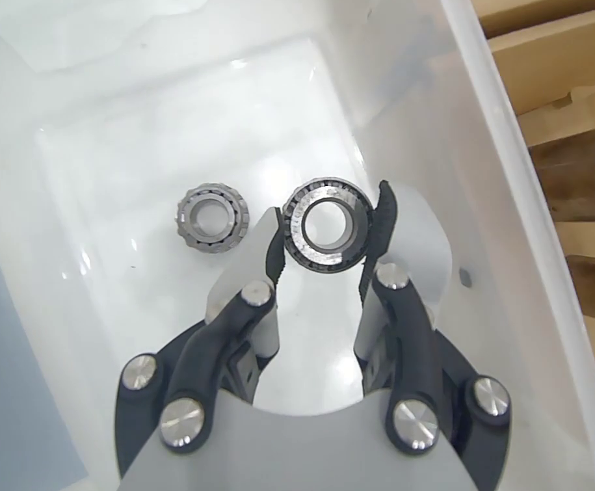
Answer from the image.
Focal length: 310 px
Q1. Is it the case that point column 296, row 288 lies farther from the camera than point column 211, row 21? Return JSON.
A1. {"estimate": true}

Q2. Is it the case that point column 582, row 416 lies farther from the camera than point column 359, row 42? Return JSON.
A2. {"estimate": false}

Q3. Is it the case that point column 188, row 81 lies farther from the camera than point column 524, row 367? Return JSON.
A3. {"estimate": true}

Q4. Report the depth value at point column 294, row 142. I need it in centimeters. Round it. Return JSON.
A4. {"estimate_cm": 18}

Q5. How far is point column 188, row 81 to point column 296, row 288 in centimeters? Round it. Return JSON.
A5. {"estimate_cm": 13}

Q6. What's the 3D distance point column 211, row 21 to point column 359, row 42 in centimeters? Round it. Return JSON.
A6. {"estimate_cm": 7}

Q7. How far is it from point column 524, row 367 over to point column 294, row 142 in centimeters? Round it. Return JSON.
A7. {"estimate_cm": 15}

